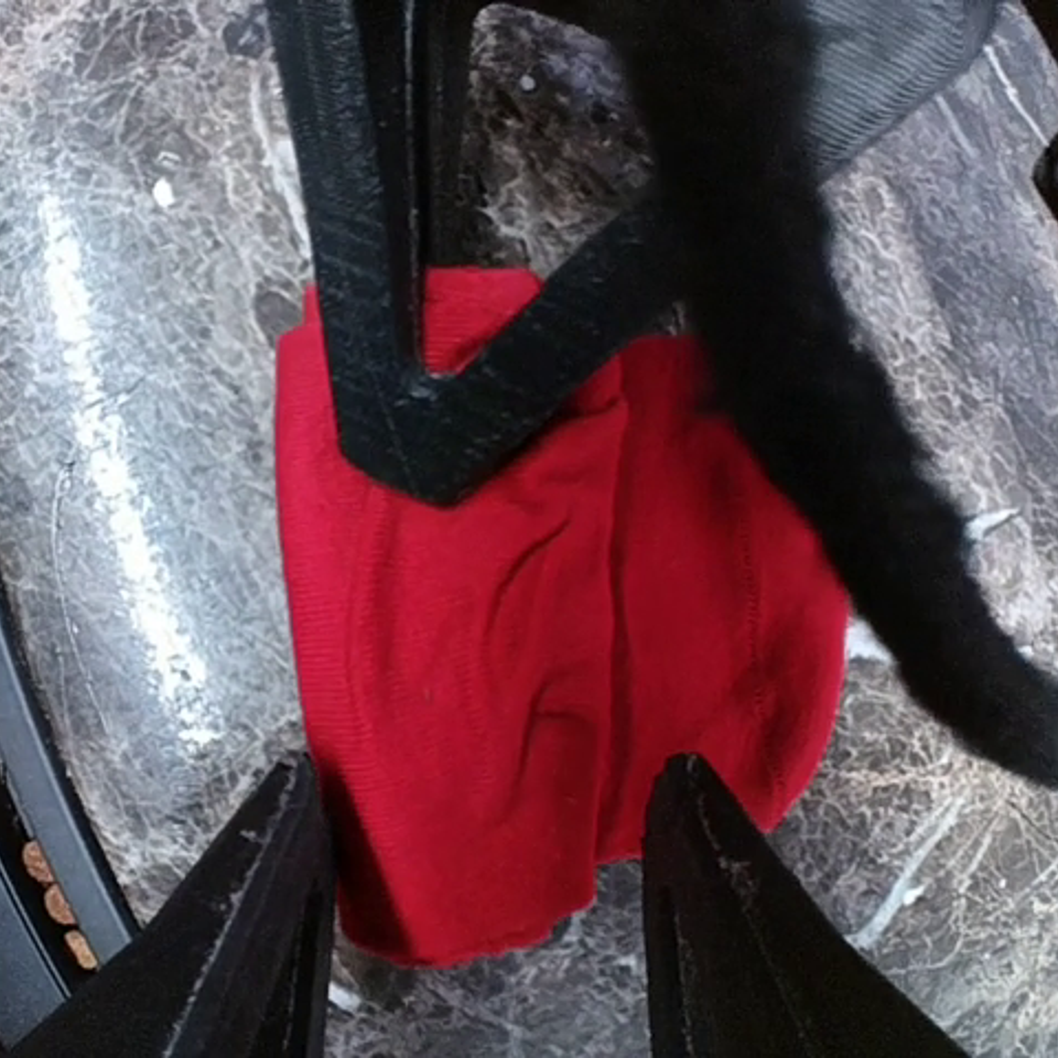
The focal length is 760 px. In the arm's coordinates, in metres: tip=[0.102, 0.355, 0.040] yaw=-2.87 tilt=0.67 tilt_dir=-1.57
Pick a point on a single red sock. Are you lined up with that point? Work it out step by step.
Single red sock: pixel (547, 662)
Where the gripper would land, going straight down: (474, 771)
Gap right in the picture: about 0.011 m
Gap up in the picture: about 0.013 m
Picture right, in the arm's axes = (cos(yaw), sin(yaw)) = (cos(-2.87), sin(-2.87)) = (-0.963, -0.268)
Picture up, in the arm's axes = (-sin(yaw), cos(yaw)) = (0.268, -0.963)
Move = gap right * picture right + gap up * picture up = 0.011 * (-0.963, -0.268) + 0.013 * (0.268, -0.963) = (-0.007, -0.015) m
New position = tip + move = (0.102, 0.355) + (-0.007, -0.015) = (0.095, 0.340) m
Distance to move = sqrt((-0.007)^2 + (-0.015)^2) = 0.017 m
Lined up (within 0.02 m)? 0.017 < 0.02, so yes
